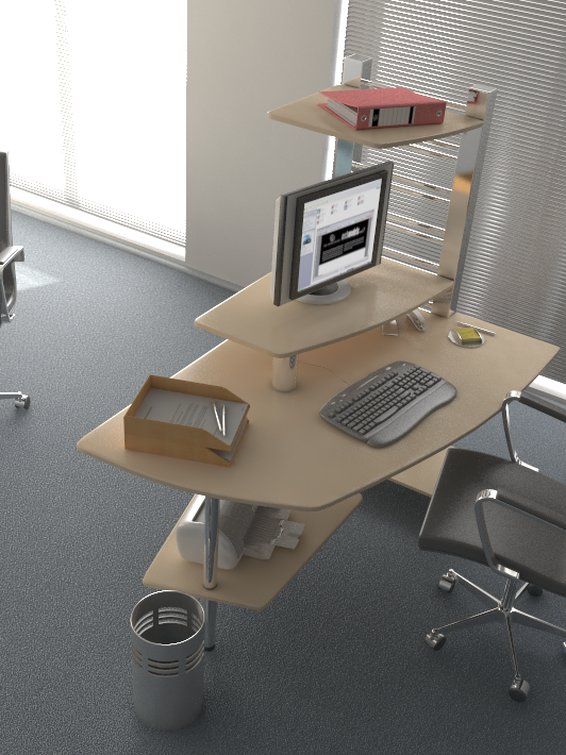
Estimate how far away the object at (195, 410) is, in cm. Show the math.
Edge pixels: (131, 406), (242, 425)
Physical span ~ 32.6 cm
Span in the image = sqrt((242 - 131)**2 + (425 - 406)**2) = 113 px
Focal length ~ 940 px
Depth = focal length * physical span / span in the image = 940 * 32.6 / 113 = 271.2 cm
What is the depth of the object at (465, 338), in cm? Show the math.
Edge pixels: (447, 336), (483, 336)
Physical span ~ 12.7 cm
Span in the image = 483 - 447 = 36 px
Depth = focal length * physical span / span in the image = 940 * 12.7 / 36 = 331.6 cm
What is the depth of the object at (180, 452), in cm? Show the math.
Edge pixels: (125, 444), (247, 426)
Physical span ~ 36.1 cm
Span in the image = sqrt((247 - 125)**2 + (444 - 426)**2) = 123 px
Depth = focal length * physical span / span in the image = 940 * 36.1 / 123 = 275.9 cm
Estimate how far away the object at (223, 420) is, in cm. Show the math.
Edge pixels: (222, 403), (224, 435)
Physical span ~ 9.4 cm
Span in the image = sqrt((224 - 222)**2 + (435 - 403)**2) = 32 px
Depth = focal length * physical span / span in the image = 940 * 9.4 / 32 = 276.1 cm
